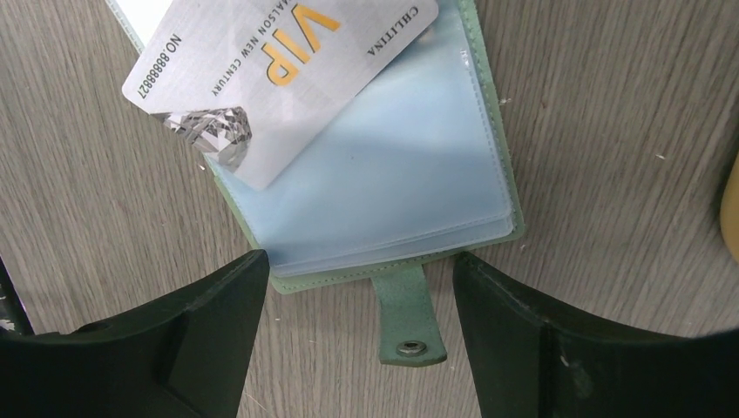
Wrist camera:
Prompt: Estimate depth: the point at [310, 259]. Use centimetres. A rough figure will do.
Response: Estimated at 14 centimeters.

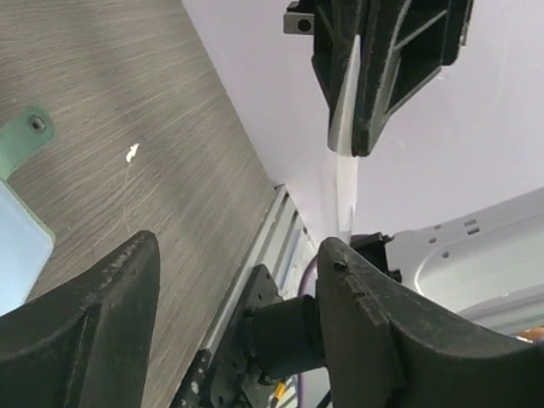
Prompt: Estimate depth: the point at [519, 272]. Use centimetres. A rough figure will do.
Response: Estimated at 37 centimeters.

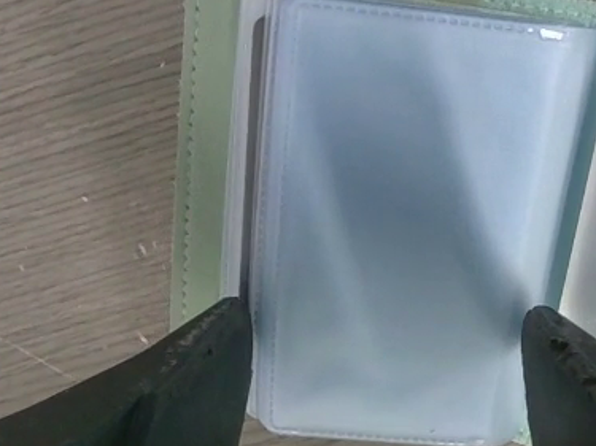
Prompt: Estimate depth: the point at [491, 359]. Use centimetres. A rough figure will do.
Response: Estimated at 14 centimeters.

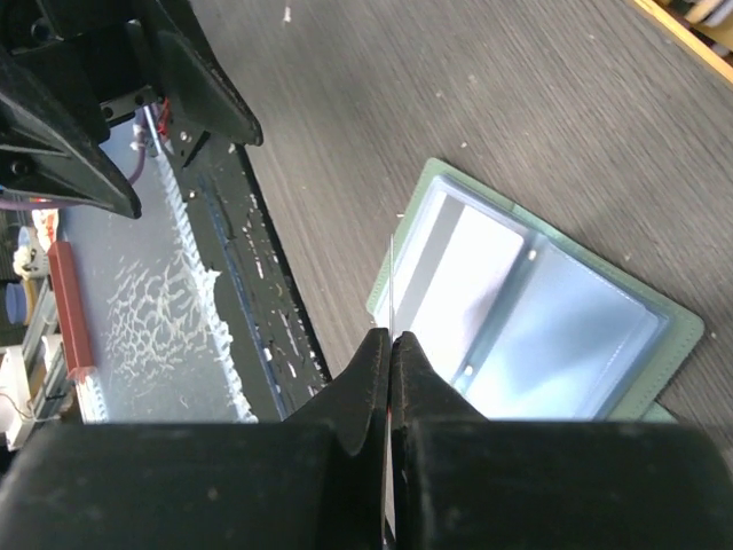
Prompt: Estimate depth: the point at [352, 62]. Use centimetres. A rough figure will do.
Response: Estimated at 32 centimeters.

